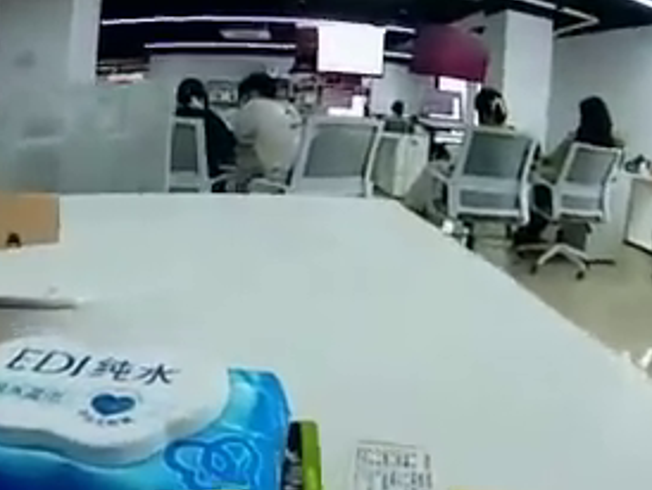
Given 67cm, is point (x=498, y=324) nearer the camera than that? (yes/no)
yes

Which one's nearer, point (x=98, y=445) or point (x=301, y=1)? Answer in a sentence.
Point (x=98, y=445) is closest.

Let me know the depth of point (x=279, y=34). Tell me briefly.
510cm.

